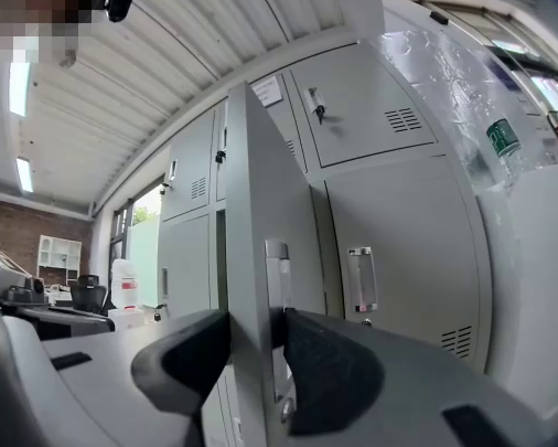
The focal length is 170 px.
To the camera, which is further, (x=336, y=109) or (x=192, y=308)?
(x=192, y=308)

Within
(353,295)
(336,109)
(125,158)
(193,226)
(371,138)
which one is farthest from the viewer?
(125,158)

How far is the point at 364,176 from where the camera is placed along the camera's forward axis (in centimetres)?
30.6

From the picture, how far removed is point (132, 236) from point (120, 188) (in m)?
0.84

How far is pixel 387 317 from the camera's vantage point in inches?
9.37

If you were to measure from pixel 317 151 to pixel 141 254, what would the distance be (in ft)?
8.57

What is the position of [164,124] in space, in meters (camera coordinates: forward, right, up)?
(1.459, -1.259, 1.138)

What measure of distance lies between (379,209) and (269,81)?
1.782ft

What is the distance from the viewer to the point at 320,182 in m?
0.34

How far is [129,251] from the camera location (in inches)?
81.97

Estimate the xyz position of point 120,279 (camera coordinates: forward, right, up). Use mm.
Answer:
(1047, -1379, -502)

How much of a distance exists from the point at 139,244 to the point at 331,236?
272.9cm

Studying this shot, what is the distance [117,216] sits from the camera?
2548 mm

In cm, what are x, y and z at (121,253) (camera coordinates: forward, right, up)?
(205.9, -260.5, -50.1)

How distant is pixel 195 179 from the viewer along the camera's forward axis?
50.9 cm

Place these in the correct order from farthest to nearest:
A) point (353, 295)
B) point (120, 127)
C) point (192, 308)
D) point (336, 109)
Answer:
point (120, 127)
point (192, 308)
point (336, 109)
point (353, 295)

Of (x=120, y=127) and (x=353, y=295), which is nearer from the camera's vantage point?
(x=353, y=295)

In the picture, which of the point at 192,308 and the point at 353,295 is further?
the point at 192,308

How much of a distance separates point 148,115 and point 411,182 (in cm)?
227.5

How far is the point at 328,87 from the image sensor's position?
1.246 feet

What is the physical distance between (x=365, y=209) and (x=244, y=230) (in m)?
0.27

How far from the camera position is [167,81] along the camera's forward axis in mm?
1061

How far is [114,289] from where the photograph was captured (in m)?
1.00
